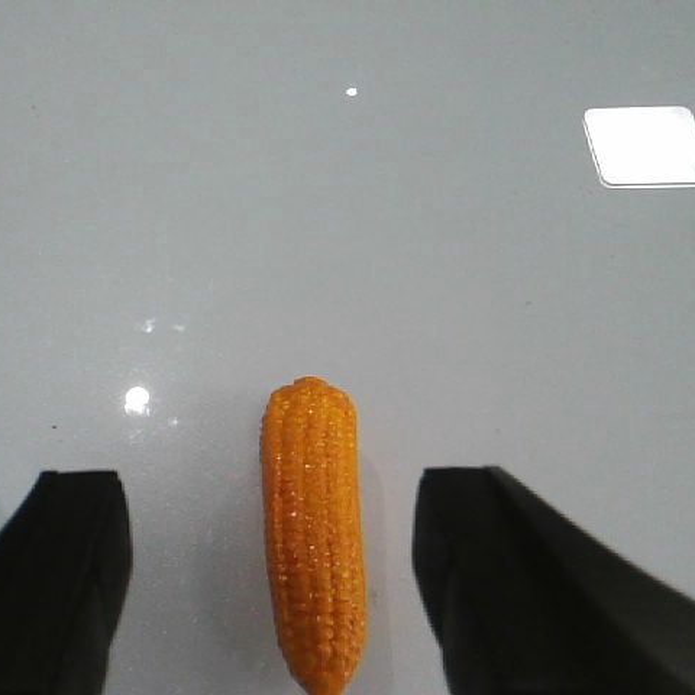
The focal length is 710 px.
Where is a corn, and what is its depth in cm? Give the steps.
Location: (314, 561)
Edge pixels: (265, 539), (360, 533)
Size in pixels = √((360 - 265)² + (539 - 533)²) = 95 px
Physical size ≈ 4.1 cm
Distance = focal length × physical size / size in pixels = 710 × 4.1 / 95 = 30.6 cm
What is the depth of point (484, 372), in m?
0.384
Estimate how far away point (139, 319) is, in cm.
42.3
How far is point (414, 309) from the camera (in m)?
0.412
